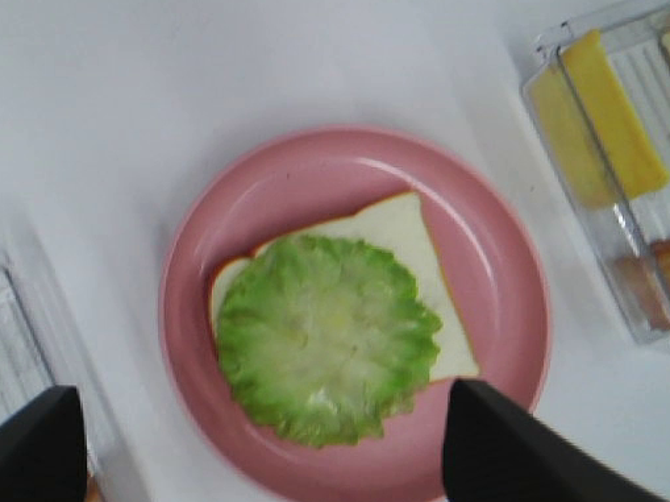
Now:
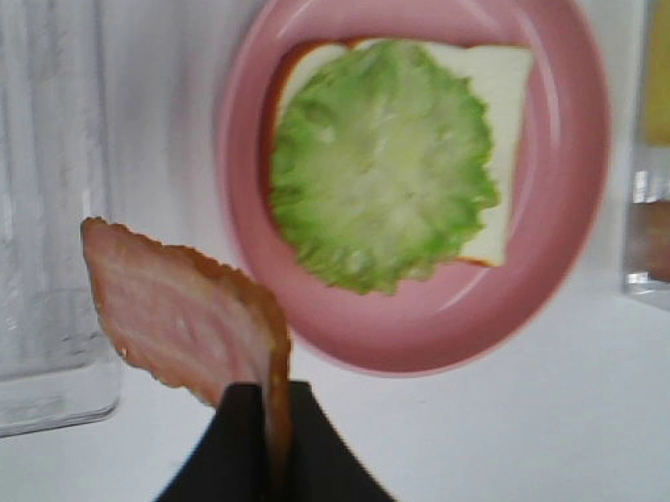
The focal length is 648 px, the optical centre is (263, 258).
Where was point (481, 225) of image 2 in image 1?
[437, 348]
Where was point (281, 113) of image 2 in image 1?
[214, 327]
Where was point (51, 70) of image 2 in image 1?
[35, 358]
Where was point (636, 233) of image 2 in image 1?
[620, 289]
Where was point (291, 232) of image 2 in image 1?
[260, 417]
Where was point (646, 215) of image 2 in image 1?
[621, 273]
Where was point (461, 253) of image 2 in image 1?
[431, 378]
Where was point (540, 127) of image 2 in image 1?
[468, 239]
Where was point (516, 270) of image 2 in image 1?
[498, 371]
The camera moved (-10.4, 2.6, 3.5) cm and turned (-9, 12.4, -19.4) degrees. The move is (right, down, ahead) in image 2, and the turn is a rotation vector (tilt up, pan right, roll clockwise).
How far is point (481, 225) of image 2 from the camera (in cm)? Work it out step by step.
Same point in image 1: (437, 348)
Lens distortion: small
With the camera's turn undone = (437, 348) rotated by (9, -12.4, 19.4) degrees = (273, 273)
Disparity in x = 273 − 481 = -208 px
Pixels from centre = 273 − 263 = 10 px
Depth = (focal length × move right − pixels from centre × move ahead) / disparity = (648 × (-10.4) − 10 × 3.5) / (-208) = (-6739.2 − 35) / (-208) = -6774.2 / (-208) = 32.6 cm
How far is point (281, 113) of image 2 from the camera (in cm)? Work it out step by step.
Same point in image 1: (214, 327)
Lens distortion: small
With the camera's turn undone = (214, 327) rotated by (9, -12.4, 19.4) degrees = (67, 182)
Disparity in x = 67 − 281 = -214 px
Pixels from centre = 67 − 263 = -196 px
Depth = (focal length × move right − pixels from centre × move ahead) / disparity = (648 × (-10.4) − (-196) × 3.5) / (-214) = (-6739.2 − (-686)) / (-214) = -6053.2 / (-214) = 28.3 cm
